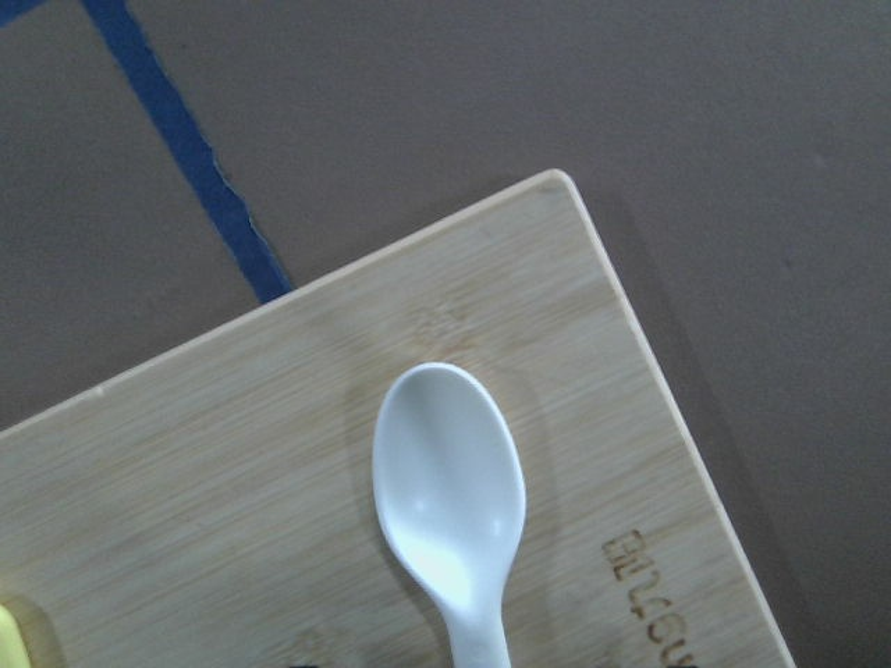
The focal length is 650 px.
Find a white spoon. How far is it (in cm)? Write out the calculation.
Location: (450, 493)
Edges: (448, 365), (448, 633)
Size in pixels = 633 - 365 = 268 px
Physical size ≈ 6.2 cm
Depth = focal length × physical size / size in pixels = 650 × 6.2 / 268 = 15.0 cm
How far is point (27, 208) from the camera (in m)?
0.162
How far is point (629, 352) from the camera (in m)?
0.153
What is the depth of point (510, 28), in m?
0.164
